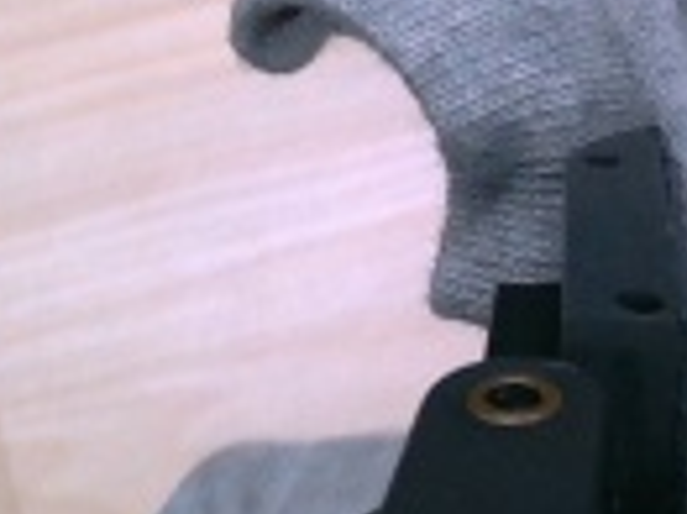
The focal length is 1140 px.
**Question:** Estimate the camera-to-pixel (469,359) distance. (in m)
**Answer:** 0.297m

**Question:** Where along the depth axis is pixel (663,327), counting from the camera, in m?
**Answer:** 0.079m

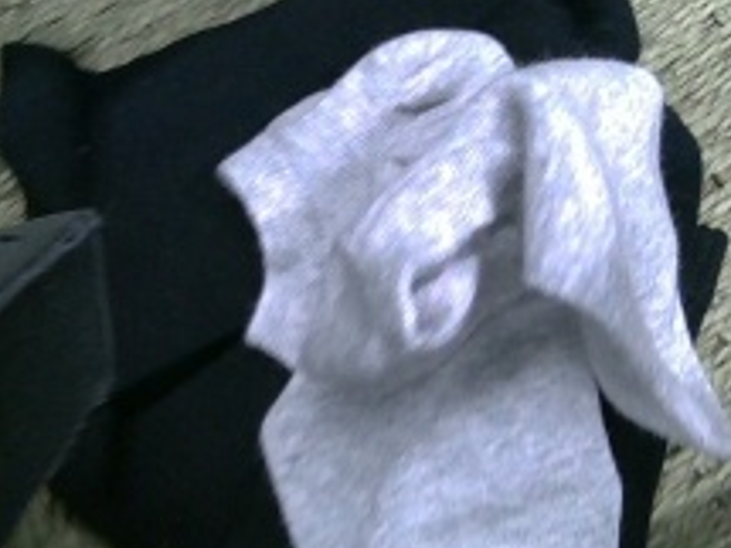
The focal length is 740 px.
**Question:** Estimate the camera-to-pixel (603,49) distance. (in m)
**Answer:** 0.162m

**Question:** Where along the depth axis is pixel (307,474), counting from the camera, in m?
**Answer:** 0.147m

